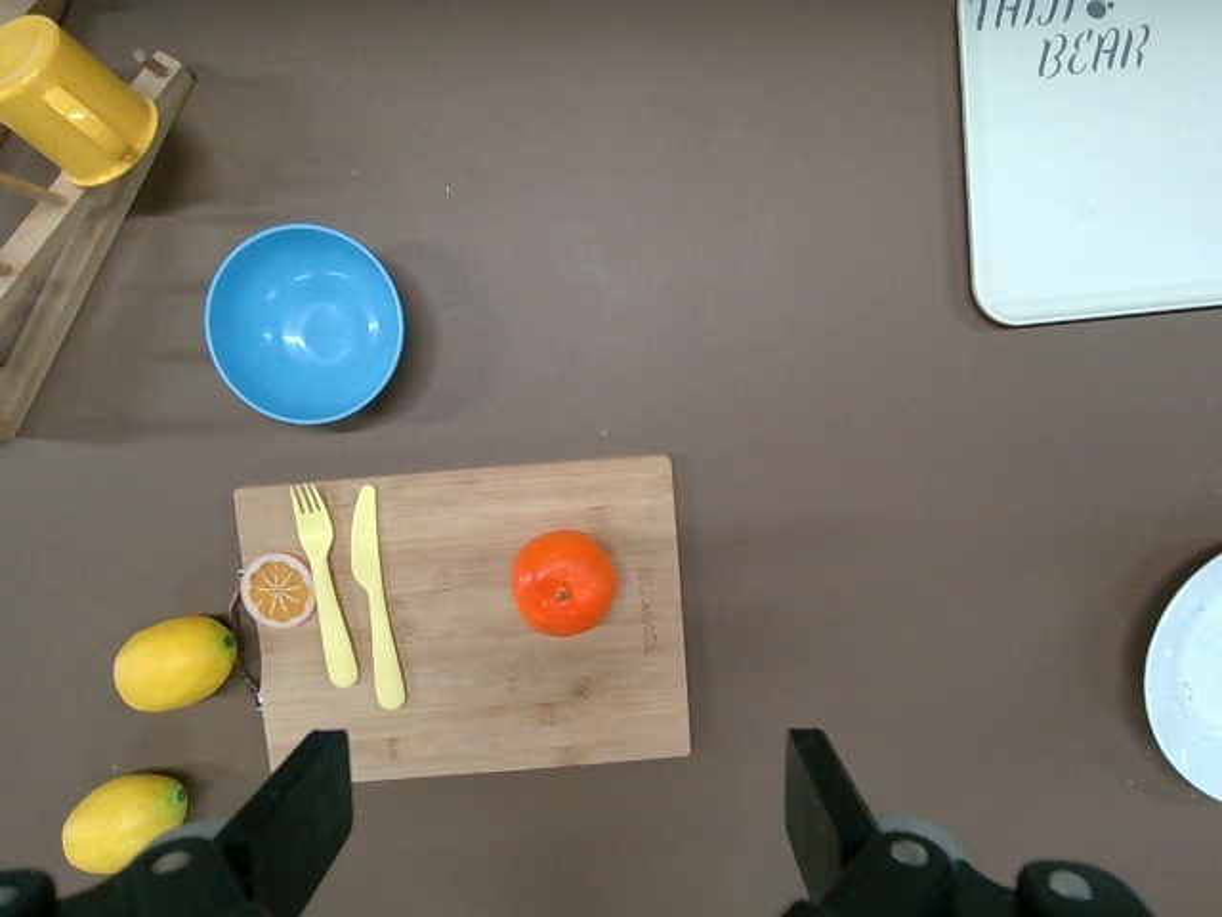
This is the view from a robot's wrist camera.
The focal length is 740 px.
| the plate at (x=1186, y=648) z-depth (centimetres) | 58.3 |
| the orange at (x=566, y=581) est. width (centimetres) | 7.1 |
